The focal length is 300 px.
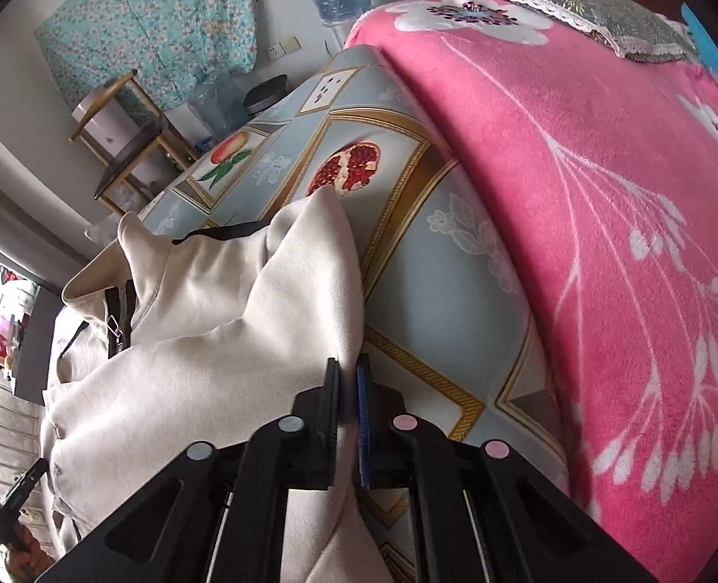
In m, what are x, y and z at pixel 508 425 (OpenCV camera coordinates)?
(0.058, 0.051, 0.096)

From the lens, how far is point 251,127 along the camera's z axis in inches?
12.65

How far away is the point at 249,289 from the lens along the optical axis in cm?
19.0

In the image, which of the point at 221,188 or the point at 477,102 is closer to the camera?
the point at 477,102

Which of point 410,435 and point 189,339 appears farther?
point 189,339

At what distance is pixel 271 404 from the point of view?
13.1cm

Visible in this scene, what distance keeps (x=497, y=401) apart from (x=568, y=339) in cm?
5.1

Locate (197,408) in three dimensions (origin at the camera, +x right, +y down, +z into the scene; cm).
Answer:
(-9.0, 6.6, 14.0)

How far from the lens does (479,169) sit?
16.9 centimetres

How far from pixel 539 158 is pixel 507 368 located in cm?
12.1

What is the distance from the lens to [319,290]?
145 mm

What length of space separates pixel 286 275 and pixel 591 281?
0.158 meters

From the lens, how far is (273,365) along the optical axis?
144 millimetres

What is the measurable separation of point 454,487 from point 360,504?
0.071 meters

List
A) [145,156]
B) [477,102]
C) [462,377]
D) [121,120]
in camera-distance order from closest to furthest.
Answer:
[462,377] < [477,102] < [145,156] < [121,120]

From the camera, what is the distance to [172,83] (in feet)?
3.524

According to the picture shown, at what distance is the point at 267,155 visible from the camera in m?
0.270
